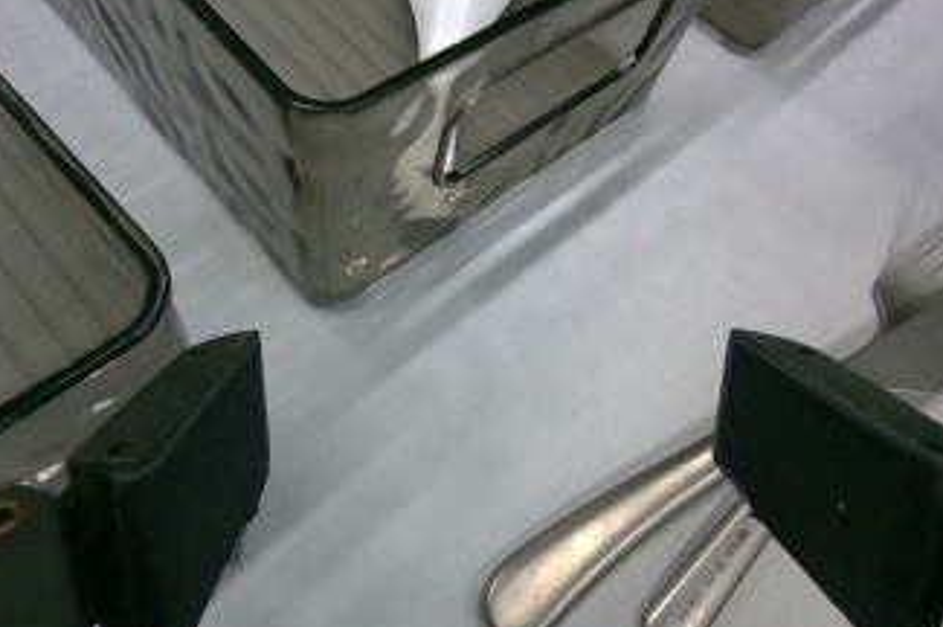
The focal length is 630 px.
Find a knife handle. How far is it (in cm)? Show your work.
Pixel: (689, 602)
Opposite edges: (681, 562), (727, 598)
Size in pixels = sqrt((727 - 681)^2 + (598 - 562)^2) = 58 px
Actual size ≈ 1.4 cm
Distance from the camera = focal length * actual size / size in pixels = 630 * 1.4 / 58 = 15.2 cm
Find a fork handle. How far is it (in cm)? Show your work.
Pixel: (552, 570)
Opposite edges: (581, 508), (623, 556)
Size in pixels = sqrt((623 - 581)^2 + (556 - 508)^2) = 64 px
Actual size ≈ 1.6 cm
Distance from the camera = focal length * actual size / size in pixels = 630 * 1.6 / 64 = 15.8 cm
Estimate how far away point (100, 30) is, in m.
0.178
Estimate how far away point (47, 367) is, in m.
0.156
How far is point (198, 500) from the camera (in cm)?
7.4
